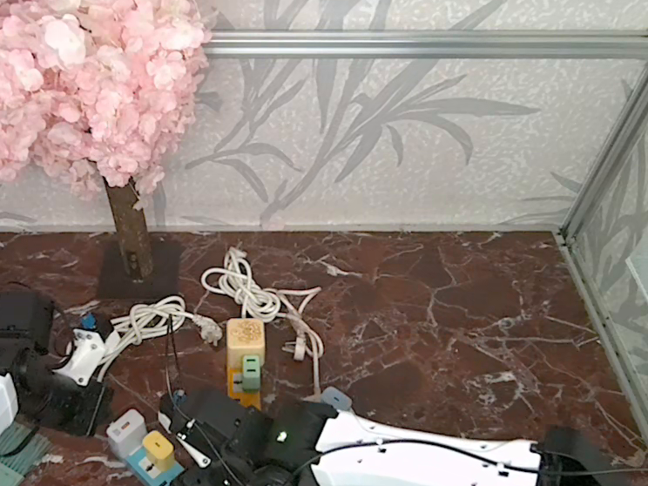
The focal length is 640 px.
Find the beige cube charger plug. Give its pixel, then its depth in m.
(246, 335), 0.971 m
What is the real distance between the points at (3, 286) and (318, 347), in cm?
57.0
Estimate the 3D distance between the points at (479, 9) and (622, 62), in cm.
25.9
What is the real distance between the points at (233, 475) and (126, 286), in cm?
59.1
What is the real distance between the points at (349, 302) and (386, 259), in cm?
12.8
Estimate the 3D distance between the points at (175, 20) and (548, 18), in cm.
61.6
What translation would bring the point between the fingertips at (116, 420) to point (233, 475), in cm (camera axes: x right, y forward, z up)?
15.6, -22.6, -0.6
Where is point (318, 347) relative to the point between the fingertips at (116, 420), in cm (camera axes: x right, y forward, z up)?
28.8, 18.4, 7.7
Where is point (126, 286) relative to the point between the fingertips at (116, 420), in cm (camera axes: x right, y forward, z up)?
-3.9, 30.2, 17.6
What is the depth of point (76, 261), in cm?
118.6
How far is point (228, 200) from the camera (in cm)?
122.1
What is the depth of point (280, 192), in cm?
121.1
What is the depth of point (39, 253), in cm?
120.2
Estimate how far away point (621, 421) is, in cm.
97.4
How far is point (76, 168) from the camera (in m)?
0.910
